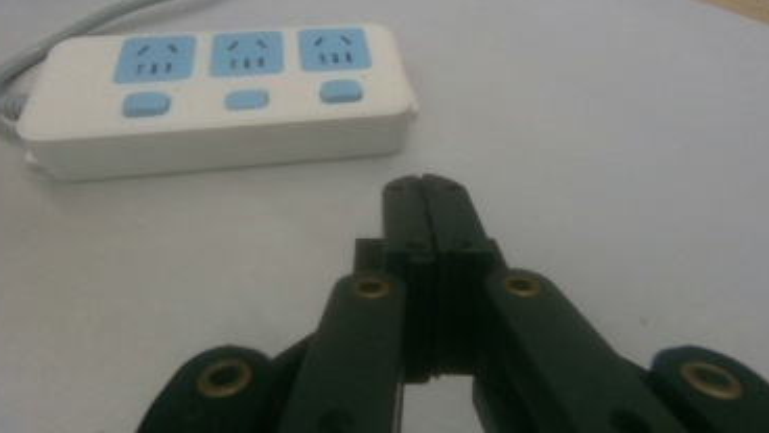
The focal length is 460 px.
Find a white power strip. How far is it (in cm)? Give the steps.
Position in the image: (151, 103)
Edge pixels: (24, 113), (405, 81)
Apparent size = √((405 − 24)² + (113 − 81)²) = 382 px
Actual size ≈ 16.4 cm
Distance from the camera = focal length × actual size / apparent size = 460 × 16.4 / 382 = 19.7 cm
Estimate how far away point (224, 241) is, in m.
0.19
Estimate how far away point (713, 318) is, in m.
0.18
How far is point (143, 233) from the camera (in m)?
0.19
